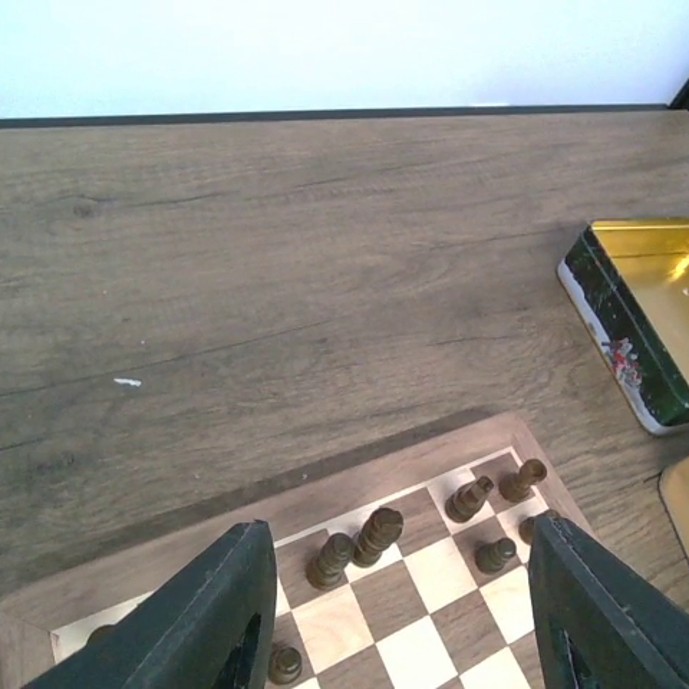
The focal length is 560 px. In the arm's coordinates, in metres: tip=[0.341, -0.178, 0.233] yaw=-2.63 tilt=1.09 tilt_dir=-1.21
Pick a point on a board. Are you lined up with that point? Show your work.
Board: at (418, 620)
Spot straight below the gripper: (288, 681)
Error right in the picture ≈ 0.061 m
Error up in the picture ≈ 0.028 m
Picture right, in the arm's axes = (cos(yaw), sin(yaw)) = (cos(-2.63), sin(-2.63)) = (-0.872, -0.490)
Picture up, in the arm's axes = (-sin(yaw), cos(yaw)) = (0.490, -0.872)
Move = error right × picture right + error up × picture up = 0.061 × (-0.872, -0.490) + 0.028 × (0.490, -0.872) = (-0.039, -0.054) m
Target = tip + move = (0.341, -0.178) + (-0.039, -0.054) = (0.302, -0.232) m
Distance to move = √((-0.039)² + (-0.054)²) = 0.067 m
Lined up (within 0.02 m)? 0.067 ≥ 0.02, so no
